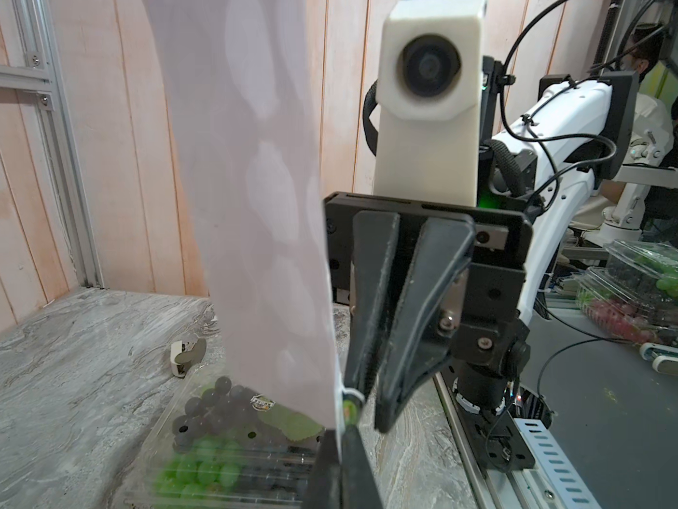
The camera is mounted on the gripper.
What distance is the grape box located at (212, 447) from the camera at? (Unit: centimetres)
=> That's 31.0 centimetres.
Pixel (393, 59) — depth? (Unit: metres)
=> It's 0.109 metres away.
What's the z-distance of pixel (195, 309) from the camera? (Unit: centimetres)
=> About 63.7 centimetres.
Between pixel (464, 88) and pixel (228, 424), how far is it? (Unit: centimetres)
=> 33.5 centimetres
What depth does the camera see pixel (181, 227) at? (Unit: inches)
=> Around 28.0 inches.
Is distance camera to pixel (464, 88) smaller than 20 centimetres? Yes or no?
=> Yes
